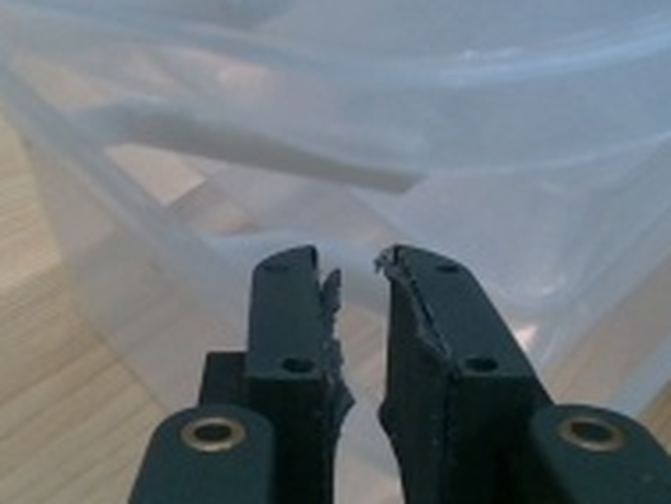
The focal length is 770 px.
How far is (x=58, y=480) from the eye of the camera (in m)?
0.223

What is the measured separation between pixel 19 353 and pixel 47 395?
0.021 meters

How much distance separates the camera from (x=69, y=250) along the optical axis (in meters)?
0.254

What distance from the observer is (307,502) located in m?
0.077

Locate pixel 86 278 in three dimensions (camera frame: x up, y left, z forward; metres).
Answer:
(-0.009, 0.083, 0.250)

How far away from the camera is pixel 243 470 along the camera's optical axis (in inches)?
2.56

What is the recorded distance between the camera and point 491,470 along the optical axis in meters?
0.077

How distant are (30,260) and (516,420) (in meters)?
0.241

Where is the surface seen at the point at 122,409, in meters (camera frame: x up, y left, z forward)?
(-0.051, 0.068, 0.241)

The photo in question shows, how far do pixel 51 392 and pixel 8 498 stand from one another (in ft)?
0.122

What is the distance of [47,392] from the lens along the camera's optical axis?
24.3 cm

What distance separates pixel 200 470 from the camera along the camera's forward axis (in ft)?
0.213

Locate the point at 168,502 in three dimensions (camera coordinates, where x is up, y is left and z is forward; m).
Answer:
(-0.020, 0.013, 0.060)

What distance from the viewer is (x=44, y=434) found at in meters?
0.232

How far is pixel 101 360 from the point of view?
0.253 meters

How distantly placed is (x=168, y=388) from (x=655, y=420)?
0.155 m
